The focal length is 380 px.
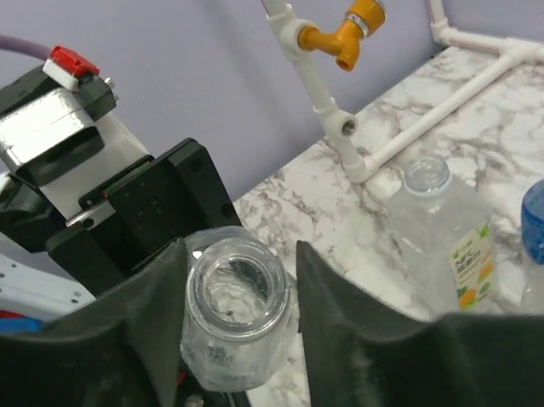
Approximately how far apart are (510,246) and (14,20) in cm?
74.3

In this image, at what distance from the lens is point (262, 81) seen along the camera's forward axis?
0.73 meters

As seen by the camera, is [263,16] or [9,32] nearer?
[9,32]

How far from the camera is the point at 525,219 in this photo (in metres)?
0.35

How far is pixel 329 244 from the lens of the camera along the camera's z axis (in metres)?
0.62

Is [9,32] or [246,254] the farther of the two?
[9,32]

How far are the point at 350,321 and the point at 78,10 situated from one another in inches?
25.36

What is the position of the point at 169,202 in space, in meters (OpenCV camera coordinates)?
(-0.061, -0.001, 0.226)

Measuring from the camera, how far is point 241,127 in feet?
2.49

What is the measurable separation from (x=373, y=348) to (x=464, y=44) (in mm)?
878

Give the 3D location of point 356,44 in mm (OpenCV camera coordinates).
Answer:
(87, -165, 395)

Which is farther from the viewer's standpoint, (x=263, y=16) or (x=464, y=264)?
(x=263, y=16)

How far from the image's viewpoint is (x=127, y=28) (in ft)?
1.93

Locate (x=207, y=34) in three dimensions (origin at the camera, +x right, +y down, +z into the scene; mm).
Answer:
(-110, -287, 641)

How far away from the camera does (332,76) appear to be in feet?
2.56

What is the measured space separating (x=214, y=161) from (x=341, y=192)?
265mm

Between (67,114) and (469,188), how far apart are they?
328 mm

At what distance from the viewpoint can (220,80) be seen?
692mm

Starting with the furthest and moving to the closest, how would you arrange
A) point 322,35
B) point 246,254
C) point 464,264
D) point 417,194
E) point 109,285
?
point 322,35
point 464,264
point 417,194
point 109,285
point 246,254

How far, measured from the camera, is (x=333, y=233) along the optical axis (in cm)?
63.3

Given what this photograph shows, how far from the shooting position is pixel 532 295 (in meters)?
0.30

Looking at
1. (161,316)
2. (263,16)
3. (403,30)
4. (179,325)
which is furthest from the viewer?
(403,30)

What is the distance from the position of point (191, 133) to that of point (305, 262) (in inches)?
25.20
